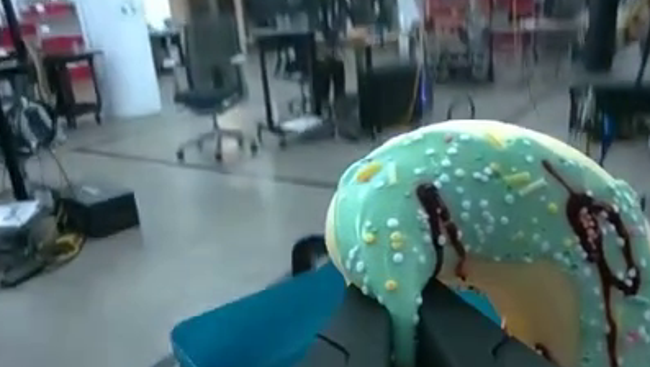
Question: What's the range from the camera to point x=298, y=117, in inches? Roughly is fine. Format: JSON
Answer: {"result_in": 201}

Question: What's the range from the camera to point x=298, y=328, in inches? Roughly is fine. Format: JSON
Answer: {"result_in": 19}

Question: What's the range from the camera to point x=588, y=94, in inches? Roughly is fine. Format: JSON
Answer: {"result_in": 37}

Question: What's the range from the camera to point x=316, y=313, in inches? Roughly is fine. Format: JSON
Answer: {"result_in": 19}

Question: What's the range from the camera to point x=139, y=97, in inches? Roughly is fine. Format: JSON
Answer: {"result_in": 238}

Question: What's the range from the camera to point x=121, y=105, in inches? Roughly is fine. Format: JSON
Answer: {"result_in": 238}

